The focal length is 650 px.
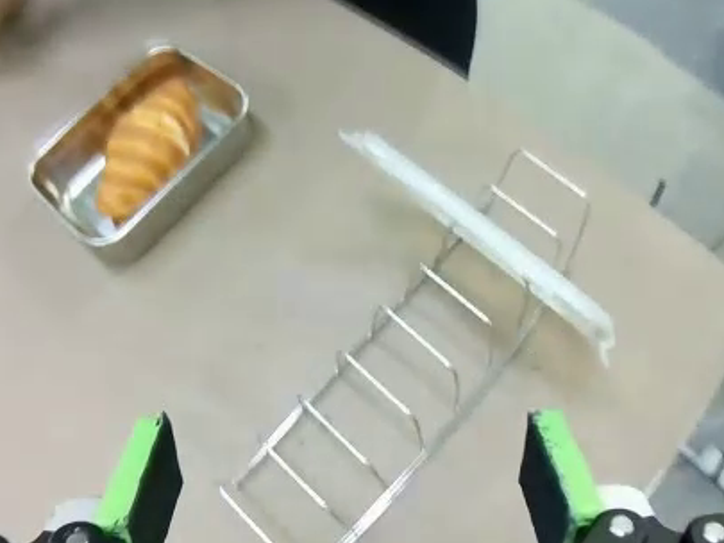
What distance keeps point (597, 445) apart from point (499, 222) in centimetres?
19.6

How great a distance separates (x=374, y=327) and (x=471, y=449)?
0.386 feet

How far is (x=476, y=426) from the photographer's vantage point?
0.464m

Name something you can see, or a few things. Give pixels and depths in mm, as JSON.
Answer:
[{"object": "open steel container", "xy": [142, 150], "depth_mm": 524}]

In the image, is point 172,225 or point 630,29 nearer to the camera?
point 172,225

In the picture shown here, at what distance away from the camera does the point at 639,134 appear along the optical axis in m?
1.590

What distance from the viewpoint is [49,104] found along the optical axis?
1.968ft

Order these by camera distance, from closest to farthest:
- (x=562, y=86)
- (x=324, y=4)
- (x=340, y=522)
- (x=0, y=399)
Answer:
(x=340, y=522), (x=0, y=399), (x=324, y=4), (x=562, y=86)

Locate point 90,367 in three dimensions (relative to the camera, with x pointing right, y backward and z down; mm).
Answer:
(-220, -495, 81)

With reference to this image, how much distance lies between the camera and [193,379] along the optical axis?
488 mm

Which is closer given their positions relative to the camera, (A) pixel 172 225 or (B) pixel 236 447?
(B) pixel 236 447

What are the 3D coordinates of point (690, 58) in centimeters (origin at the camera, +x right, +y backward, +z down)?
(99.3, -168.8, -61.3)

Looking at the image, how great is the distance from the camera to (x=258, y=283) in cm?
51.6

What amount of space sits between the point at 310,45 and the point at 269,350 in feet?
1.000

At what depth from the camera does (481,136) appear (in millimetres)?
557

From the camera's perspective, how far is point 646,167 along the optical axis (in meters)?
1.554

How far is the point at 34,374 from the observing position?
1.620 ft

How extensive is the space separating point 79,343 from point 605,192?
464 mm
